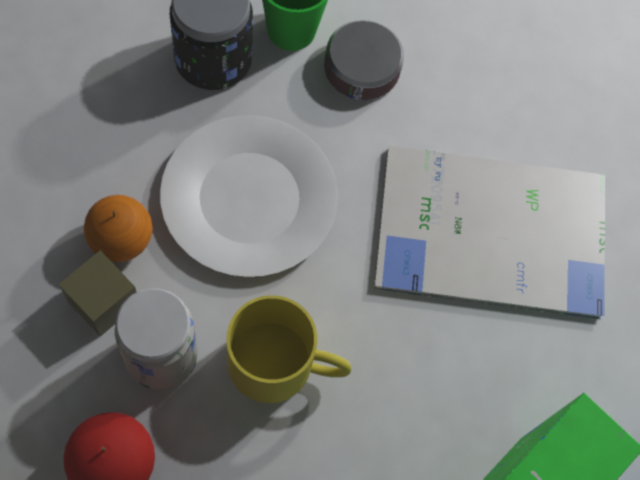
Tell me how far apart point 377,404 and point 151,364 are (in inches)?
9.02

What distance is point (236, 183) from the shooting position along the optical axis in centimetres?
103.8

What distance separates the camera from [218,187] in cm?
103.5

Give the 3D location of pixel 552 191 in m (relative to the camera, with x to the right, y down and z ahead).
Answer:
(0.246, -0.051, 1.055)

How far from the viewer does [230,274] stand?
989mm

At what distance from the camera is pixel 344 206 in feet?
3.418

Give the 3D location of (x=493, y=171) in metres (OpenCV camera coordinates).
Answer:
(0.184, -0.073, 1.059)

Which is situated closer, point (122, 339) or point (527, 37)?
point (122, 339)

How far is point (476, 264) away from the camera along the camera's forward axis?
3.337 ft

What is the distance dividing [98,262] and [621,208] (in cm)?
54.8

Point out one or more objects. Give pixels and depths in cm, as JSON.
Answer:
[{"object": "cube", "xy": [97, 292], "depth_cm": 93.4}, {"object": "mug", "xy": [276, 350], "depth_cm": 97.4}]

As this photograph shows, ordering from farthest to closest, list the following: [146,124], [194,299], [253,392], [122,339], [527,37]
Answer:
[527,37]
[146,124]
[194,299]
[253,392]
[122,339]

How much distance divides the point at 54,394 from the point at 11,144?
0.272m

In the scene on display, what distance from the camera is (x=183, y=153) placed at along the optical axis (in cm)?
103.6

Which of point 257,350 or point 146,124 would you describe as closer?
point 257,350

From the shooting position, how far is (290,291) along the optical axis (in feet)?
3.288

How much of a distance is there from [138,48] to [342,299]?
361 mm

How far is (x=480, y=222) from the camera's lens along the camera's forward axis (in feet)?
3.396
